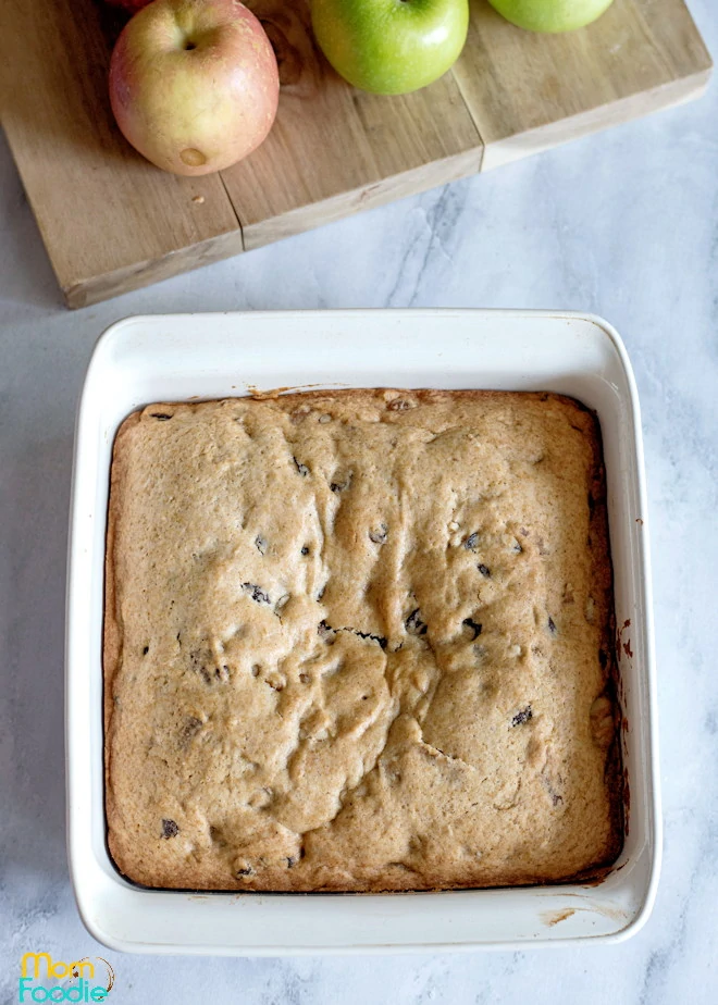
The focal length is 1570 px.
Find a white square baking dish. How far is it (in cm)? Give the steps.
Pixel: (357, 362)
Endpoints: (357, 314), (357, 950)
Size in pixels = 950 − 314 = 636 px
Real size ≈ 27.1 cm
Distance from the camera = focal length × real size ÷ size in pixels = 1570 × 27.1 ÷ 636 = 66.9 cm
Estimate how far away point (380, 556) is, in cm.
67.8
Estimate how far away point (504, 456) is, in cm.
69.1
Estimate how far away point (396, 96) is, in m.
0.760
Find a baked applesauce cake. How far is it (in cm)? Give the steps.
Pixel: (361, 642)
Endpoints: (104, 659), (609, 629)
Size in pixels = √((609 − 104)² + (659 − 629)²) = 506 px
Real size ≈ 21.5 cm
Distance from the camera = focal length × real size ÷ size in pixels = 1570 × 21.5 ÷ 506 = 66.7 cm
